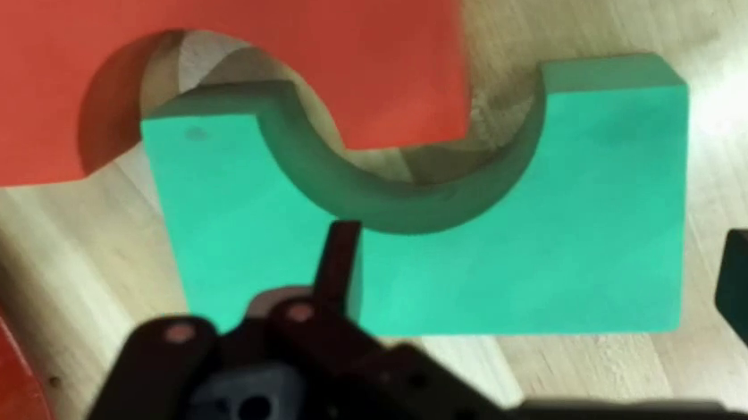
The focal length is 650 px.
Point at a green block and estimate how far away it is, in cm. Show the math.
Position in the image: (531, 247)
Edge pixels: (162, 205), (684, 192)
Size in pixels = √((684 − 162)² + (205 − 192)²) = 522 px
True size ≈ 14.9 cm
Depth = focal length × true size / size in pixels = 650 × 14.9 / 522 = 18.6 cm
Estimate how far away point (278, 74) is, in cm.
21.6
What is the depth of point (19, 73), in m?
0.187
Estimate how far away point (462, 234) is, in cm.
18.8
